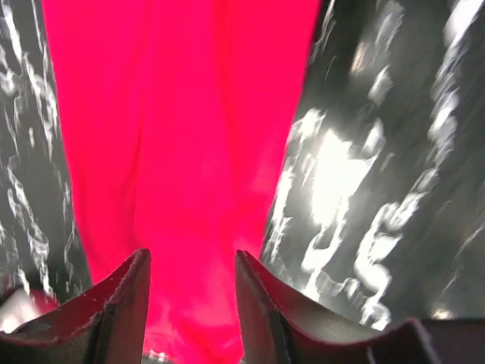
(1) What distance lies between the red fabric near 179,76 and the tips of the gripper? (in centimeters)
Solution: 14.6cm
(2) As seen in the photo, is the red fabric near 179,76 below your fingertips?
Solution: no
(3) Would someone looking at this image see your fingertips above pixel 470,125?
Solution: no
